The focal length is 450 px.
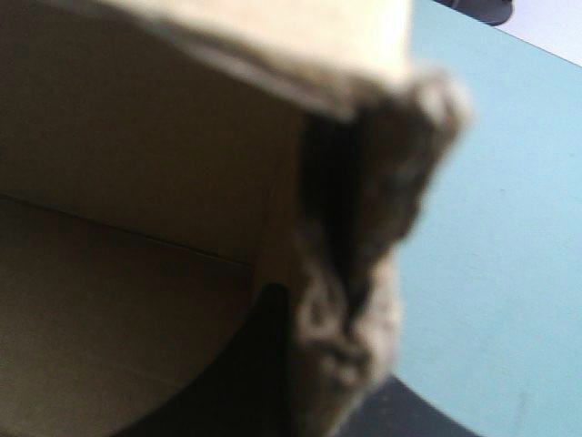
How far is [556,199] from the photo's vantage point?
334 millimetres

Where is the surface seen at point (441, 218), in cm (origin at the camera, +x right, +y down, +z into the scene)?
(10.1, 1.4, 30.1)

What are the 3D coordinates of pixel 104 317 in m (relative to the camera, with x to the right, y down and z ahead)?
(-0.088, 0.057, 0.214)

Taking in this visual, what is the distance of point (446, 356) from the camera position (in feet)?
0.813

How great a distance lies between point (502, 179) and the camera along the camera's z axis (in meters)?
0.334

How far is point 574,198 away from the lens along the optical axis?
1.111 ft

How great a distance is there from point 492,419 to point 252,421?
0.723ft

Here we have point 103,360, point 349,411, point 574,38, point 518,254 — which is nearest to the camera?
point 349,411

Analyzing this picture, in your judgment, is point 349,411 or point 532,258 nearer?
point 349,411

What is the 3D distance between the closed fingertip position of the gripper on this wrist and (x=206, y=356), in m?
0.109

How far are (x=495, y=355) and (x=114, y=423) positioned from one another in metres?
0.200

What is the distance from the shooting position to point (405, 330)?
25.1 cm

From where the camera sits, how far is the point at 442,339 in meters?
0.253

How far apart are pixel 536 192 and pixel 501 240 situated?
6.2 cm

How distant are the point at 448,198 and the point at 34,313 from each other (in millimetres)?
255

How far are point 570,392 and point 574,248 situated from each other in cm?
10.3

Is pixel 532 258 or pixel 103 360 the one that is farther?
pixel 532 258

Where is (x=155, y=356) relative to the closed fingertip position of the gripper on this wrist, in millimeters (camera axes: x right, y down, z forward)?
(-64, 41, 87)

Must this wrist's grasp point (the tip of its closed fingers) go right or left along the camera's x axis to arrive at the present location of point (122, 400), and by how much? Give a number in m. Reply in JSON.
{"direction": "left", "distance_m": 0.074}

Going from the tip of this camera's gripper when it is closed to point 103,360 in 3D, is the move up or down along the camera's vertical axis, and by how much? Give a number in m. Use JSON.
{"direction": "down", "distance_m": 0.041}

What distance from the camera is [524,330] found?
0.877 ft

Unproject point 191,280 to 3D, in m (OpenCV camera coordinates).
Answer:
(-0.051, 0.043, 0.232)

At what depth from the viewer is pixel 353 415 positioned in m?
0.065

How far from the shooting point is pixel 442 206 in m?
0.307

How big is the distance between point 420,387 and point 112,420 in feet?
0.491

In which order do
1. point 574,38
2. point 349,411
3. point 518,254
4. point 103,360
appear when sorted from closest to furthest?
1. point 349,411
2. point 103,360
3. point 518,254
4. point 574,38
